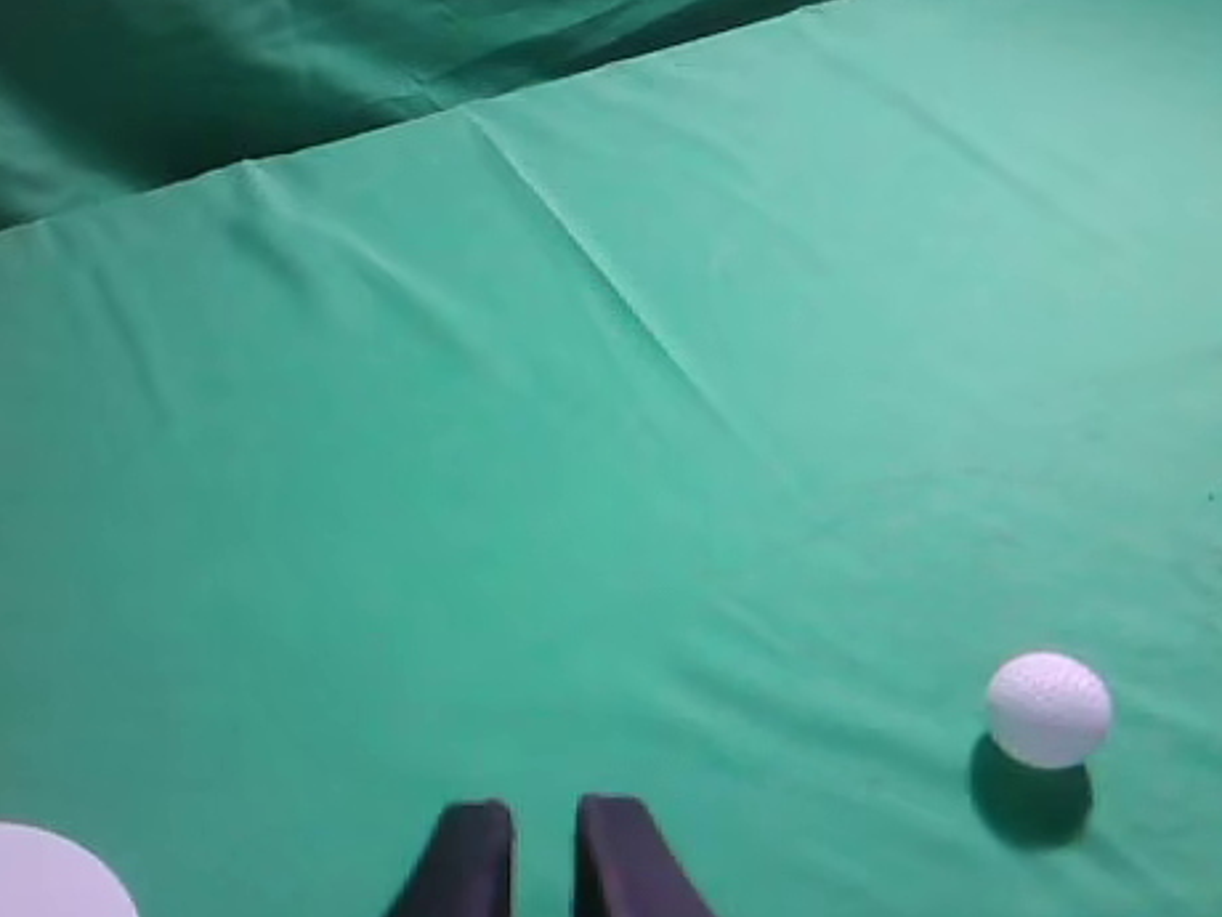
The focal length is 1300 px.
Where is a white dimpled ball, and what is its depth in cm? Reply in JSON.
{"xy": [1047, 700], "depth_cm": 44.0}
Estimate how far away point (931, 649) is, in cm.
49.0
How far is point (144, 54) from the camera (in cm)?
66.9
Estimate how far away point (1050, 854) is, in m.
0.44
